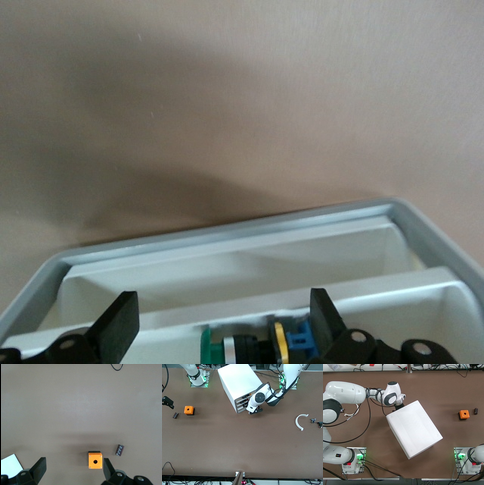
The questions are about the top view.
Right now, the button at [235, 350] is 1 in from the gripper tips.
For alignment with the drawer at [249, 266], the direction of travel is right.
The approach depth from the fingertips to the drawer at [249, 266] is about 2 in.
